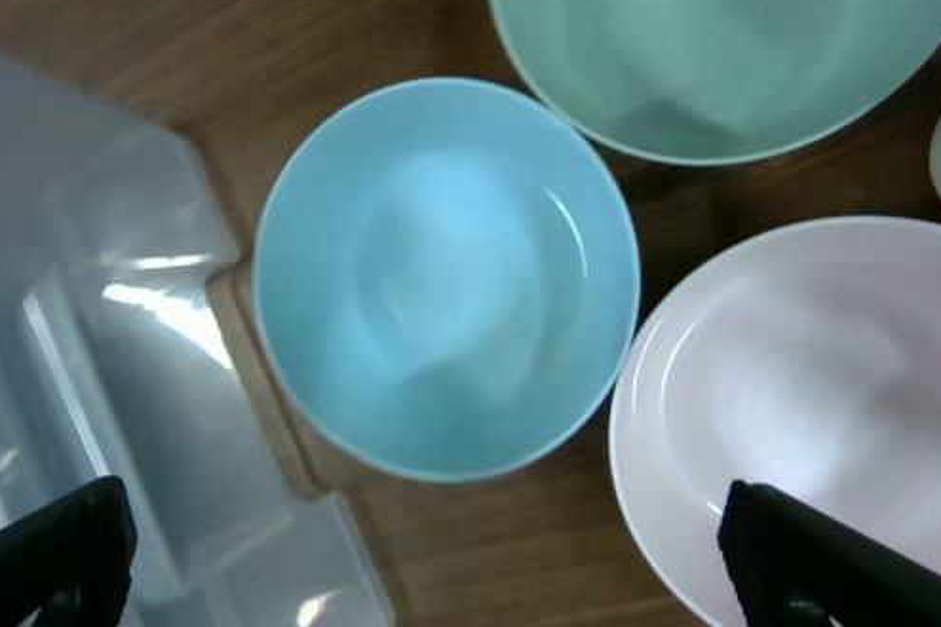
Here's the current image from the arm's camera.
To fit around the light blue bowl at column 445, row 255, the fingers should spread 4.6 inches.
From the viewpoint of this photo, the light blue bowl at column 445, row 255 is 9.0 inches away.
